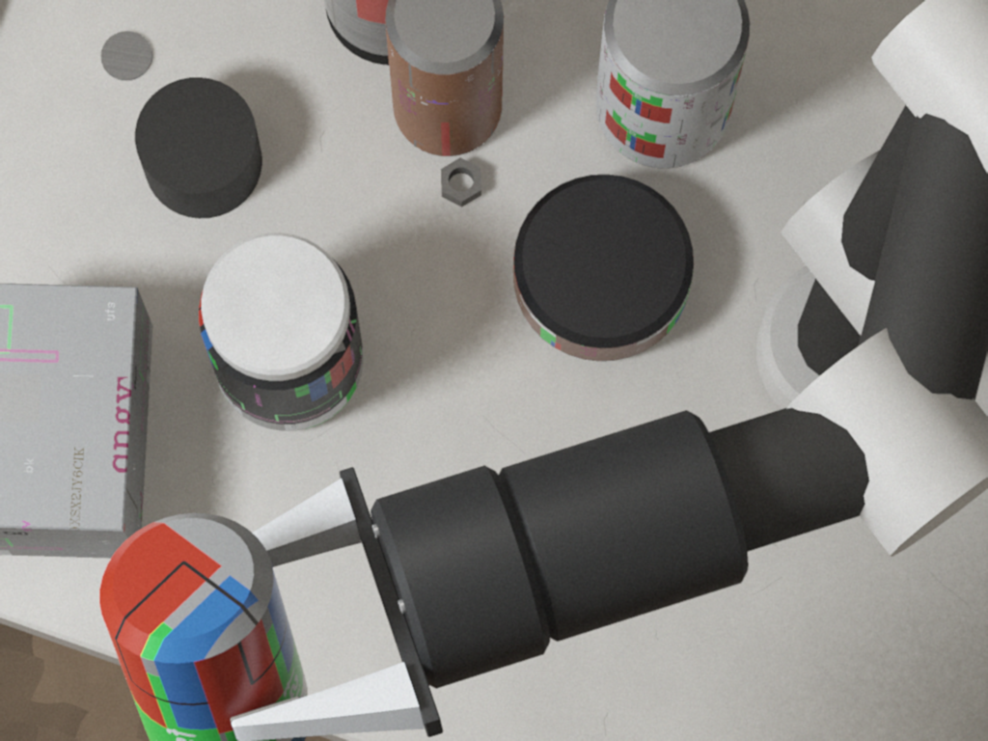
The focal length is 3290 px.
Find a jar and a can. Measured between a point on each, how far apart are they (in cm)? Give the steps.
Jar: at (199, 627), depth ≈ 112.8 cm
Can: at (602, 267), depth ≈ 154.3 cm
Gap in the image plane ≈ 20.4 cm
Depth gap = 154.3 − 112.8 = 41.5 cm
Distance = √(gap in the image plane² + depth gap²) = √(20.4² + 41.5²) = 46.2 cm
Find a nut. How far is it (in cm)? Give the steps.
Position in the image: (460, 169)
Edge pixels: (461, 158), (461, 206)
Apparent span = 206 − 158 = 48 px
True span ≈ 2.4 cm
Distance from the camera = focal length × true span / apparent span = 3290 × 2.4 / 48 = 164.5 cm
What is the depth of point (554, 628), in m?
1.176
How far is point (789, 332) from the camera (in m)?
1.536
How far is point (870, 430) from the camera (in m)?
1.181
